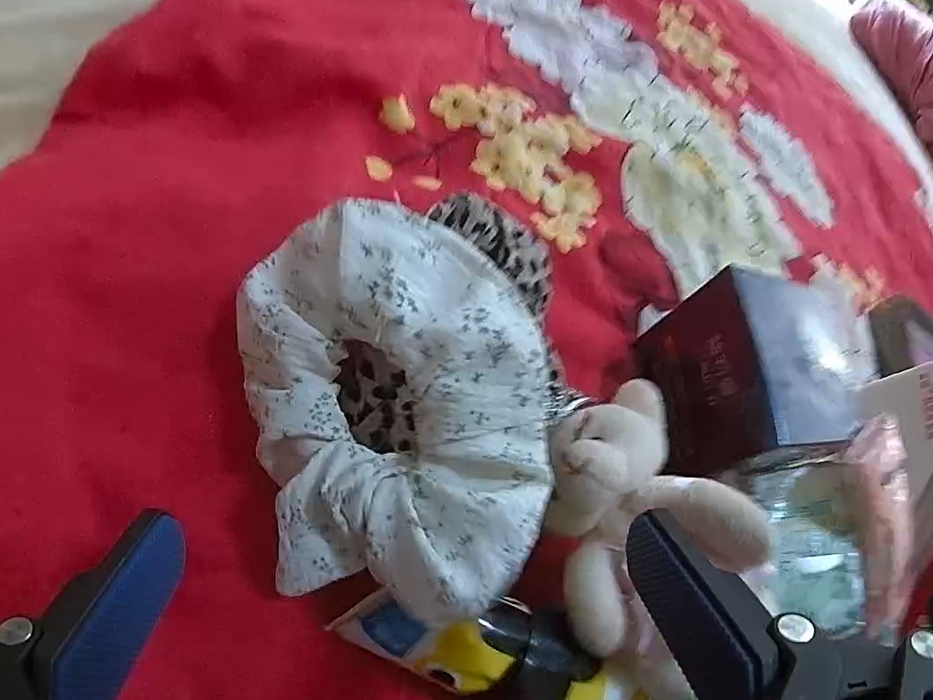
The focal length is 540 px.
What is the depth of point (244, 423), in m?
0.16
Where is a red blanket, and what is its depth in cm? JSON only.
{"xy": [61, 389], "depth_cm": 14.3}
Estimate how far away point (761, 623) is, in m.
0.07
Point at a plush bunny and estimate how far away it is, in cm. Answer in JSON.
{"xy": [608, 448], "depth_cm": 14.6}
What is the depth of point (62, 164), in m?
0.17
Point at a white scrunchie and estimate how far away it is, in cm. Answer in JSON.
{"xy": [441, 520], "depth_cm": 12.2}
